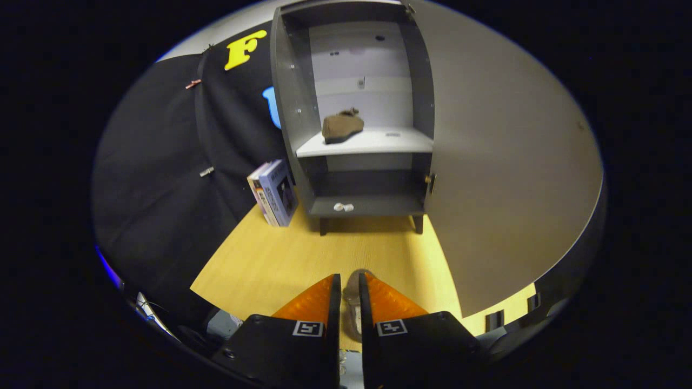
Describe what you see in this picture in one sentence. A gripper with orange-lined fingers faces a small open dark grey cabinet with a brown item on its white shelf, standing on a light wooden surface in front of a black cloth.
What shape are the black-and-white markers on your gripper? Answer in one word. Square
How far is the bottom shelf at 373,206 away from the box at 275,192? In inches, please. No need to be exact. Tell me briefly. About 6 inches, straight-line.
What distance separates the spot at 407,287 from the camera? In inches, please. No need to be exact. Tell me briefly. Its depth is about 7 inches.
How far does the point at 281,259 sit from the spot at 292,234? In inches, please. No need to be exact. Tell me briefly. Close to 2 inches.
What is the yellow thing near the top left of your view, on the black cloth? It is a yellow letter F.
